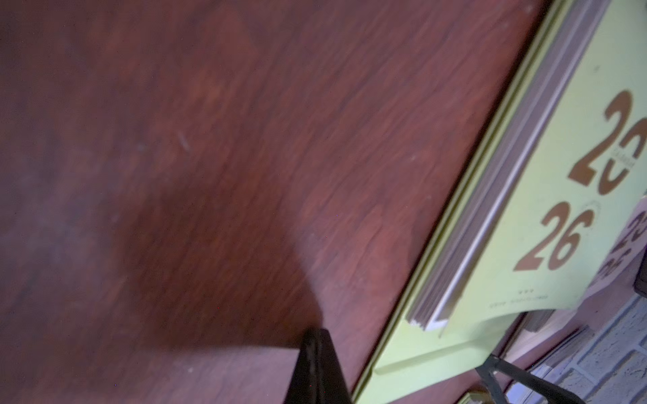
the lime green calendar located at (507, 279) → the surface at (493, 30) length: 104 millimetres
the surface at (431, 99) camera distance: 70 millimetres
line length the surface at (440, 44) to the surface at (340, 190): 48 millimetres
